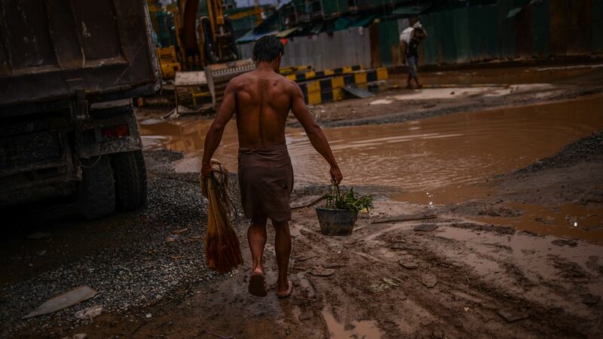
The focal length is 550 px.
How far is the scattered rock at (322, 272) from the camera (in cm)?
434.4
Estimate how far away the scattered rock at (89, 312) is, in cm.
401.6
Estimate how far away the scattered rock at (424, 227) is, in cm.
506.2
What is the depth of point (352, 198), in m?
4.461
